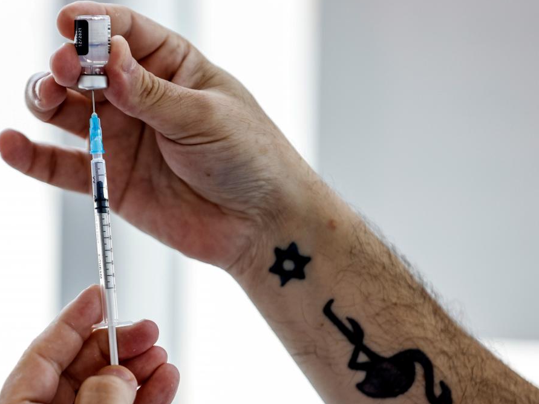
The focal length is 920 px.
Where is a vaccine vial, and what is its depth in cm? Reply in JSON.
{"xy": [92, 49], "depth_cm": 42.2}
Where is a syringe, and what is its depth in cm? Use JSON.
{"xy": [103, 233], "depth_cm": 43.3}
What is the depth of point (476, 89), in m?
0.644
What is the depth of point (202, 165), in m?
0.467
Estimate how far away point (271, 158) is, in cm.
47.7
